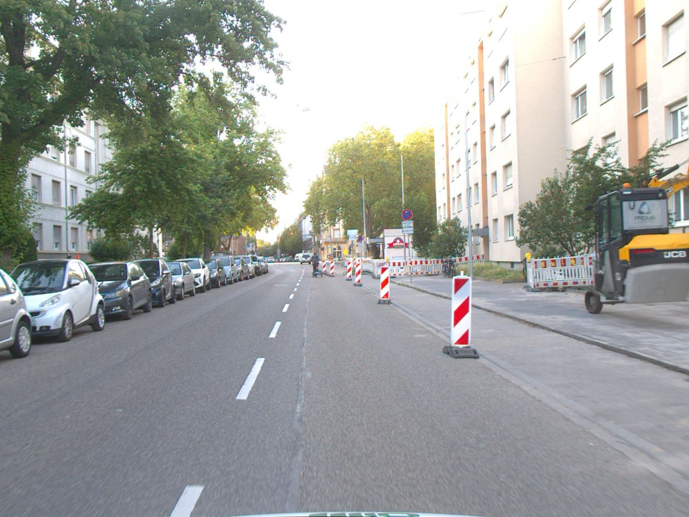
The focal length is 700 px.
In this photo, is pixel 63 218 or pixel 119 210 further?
pixel 63 218

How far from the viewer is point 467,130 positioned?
54565 millimetres

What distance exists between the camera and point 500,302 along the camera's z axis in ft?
67.0

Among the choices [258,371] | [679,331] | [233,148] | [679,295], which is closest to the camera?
[258,371]

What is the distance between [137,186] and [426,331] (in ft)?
89.7

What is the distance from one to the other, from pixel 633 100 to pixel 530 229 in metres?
7.43

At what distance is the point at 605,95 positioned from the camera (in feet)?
104

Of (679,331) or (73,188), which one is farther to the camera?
(73,188)

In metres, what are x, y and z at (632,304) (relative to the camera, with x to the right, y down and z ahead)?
(5.68, 0.87, 13.85)

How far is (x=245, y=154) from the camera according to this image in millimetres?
60583

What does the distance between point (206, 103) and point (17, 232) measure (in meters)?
8.12

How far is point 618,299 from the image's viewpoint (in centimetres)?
1470

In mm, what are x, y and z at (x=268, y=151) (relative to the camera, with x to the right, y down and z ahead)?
(-7099, -9530, 64911)

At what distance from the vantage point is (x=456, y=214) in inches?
2359

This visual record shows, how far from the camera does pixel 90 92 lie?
22427mm

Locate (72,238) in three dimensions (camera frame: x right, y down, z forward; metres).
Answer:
(-20.36, -1.45, 51.68)

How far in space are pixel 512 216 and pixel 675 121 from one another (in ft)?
50.8

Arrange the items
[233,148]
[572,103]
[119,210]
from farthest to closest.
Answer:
[233,148], [119,210], [572,103]

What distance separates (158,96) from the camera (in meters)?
25.3

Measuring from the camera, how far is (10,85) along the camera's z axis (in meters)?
19.1

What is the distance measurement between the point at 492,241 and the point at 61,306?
35.0m

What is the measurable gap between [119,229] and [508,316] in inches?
1208

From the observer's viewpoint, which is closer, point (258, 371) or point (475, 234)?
point (258, 371)
